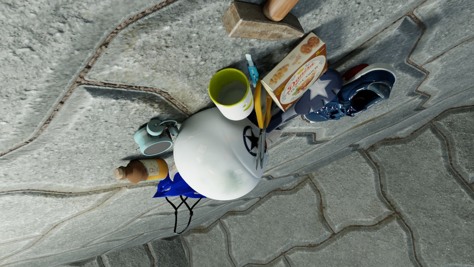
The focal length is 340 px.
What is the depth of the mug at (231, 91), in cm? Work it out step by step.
Edge pixels: (231, 68), (232, 120)
Actual size across the view ≈ 11.1 cm
Size in the image = sqrt((232 - 231)^2 + (120 - 68)^2) = 52 px
Distance from the camera = focal length * actual size / size in the image = 340 * 11.1 / 52 = 72.6 cm
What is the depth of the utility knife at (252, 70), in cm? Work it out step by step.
Edge pixels: (245, 54), (255, 86)
Actual size across the view ≈ 7.2 cm
Size in the image = sqrt((255 - 245)^2 + (86 - 54)^2) = 34 px
Distance from the camera = focal length * actual size / size in the image = 340 * 7.2 / 34 = 72.0 cm
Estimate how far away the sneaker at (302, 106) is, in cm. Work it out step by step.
Edge pixels: (256, 125), (341, 76)
Actual size across the view ≈ 26.3 cm
Size in the image = sqrt((341 - 256)^2 + (125 - 76)^2) = 98 px
Distance from the camera = focal length * actual size / size in the image = 340 * 26.3 / 98 = 91.2 cm
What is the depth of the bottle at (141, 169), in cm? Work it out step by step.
Edge pixels: (113, 174), (168, 167)
Actual size across the view ≈ 15.8 cm
Size in the image = sqrt((168 - 113)^2 + (174 - 167)^2) = 55 px
Distance from the camera = focal length * actual size / size in the image = 340 * 15.8 / 55 = 97.7 cm
